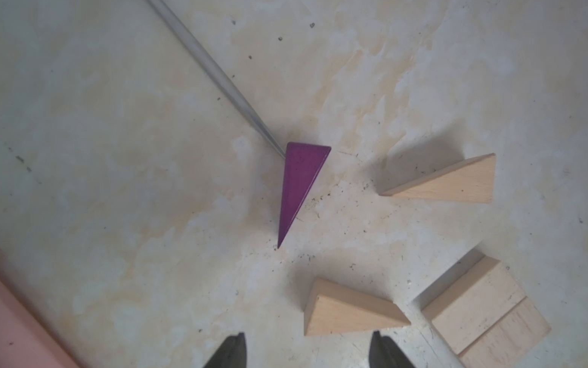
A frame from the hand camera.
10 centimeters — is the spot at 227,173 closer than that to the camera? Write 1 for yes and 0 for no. 0
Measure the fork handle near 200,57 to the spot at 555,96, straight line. about 24 centimeters
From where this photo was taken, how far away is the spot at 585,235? about 17 centimeters
